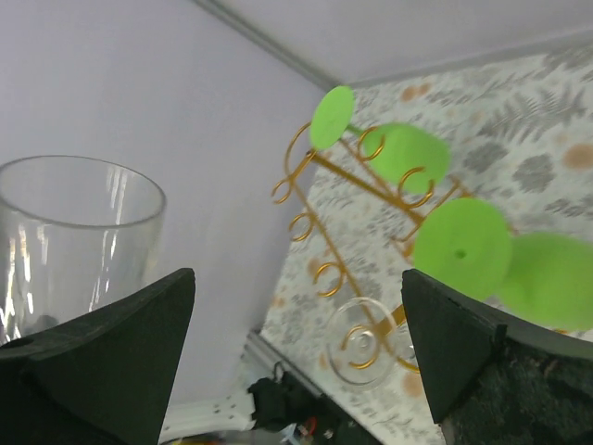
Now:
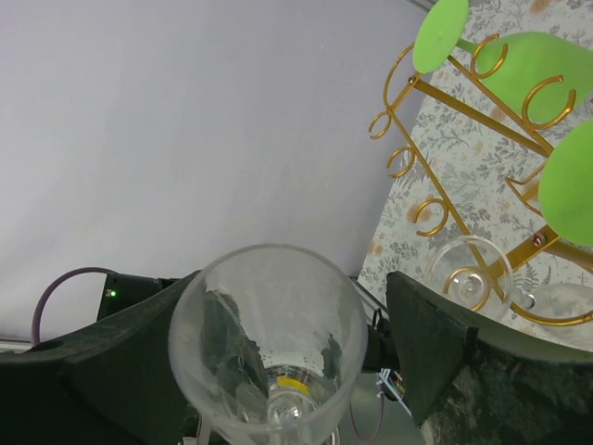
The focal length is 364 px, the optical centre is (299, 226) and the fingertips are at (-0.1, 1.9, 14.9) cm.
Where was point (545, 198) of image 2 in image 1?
[420, 258]
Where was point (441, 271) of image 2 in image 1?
[340, 326]
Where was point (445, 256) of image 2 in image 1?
[342, 314]
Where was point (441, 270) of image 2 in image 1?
[340, 325]
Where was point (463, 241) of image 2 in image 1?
[356, 302]
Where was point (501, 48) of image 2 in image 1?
[380, 138]
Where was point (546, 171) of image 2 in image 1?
[419, 235]
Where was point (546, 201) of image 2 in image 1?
[421, 260]
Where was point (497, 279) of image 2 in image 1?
[385, 335]
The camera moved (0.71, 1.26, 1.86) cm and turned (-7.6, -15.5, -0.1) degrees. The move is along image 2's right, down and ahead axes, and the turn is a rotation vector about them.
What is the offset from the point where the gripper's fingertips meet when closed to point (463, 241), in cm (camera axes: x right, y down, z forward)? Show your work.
In image 1: (356, 302)
Lens distortion: small
Without the rotation = (356, 302) rotated by (7.6, 15.5, 0.1) degrees = (462, 257)
Disparity in y = 257 − 241 = 16 px
Pixels from centre = 257 − 226 = 31 px
Depth = (focal length × move down − pixels from centre × move ahead) / disparity = (364 × 1.26 − 31 × 1.86) / 16 = (458.64 − 57.66) / 16 = 400.98 / 16 = 25.1 cm
Right of the camera = (x − centre x) × depth / focal length = (463 − 299) × 25.1 / 364 = 11.3 cm
Down from the camera = (y − centre y) × depth / focal length = (241 − 226) × 25.1 / 364 = 1.0 cm
Offset = (right, down, depth) − fingertips = (11.3, 1.0, 25.1) − (-0.1, 1.9, 14.9) = (11.4, -0.9, 10.2) cm
Would the fingertips close on that exact spot? no
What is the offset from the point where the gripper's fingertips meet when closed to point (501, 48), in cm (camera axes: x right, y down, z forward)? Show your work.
In image 1: (380, 138)
Lens distortion: small, but there's too little parallax to triangulate reliably
Depth by eye ≈ 28.6 cm
Right of the camera ≈ 16.1 cm
Down from the camera ≈ -14.2 cm
Offset = (right, down, depth) − fingertips = (16.1, -14.2, 28.6) − (-0.1, 1.9, 14.9) = (16.2, -16.1, 13.7) cm
Would the fingertips close on that exact spot? no
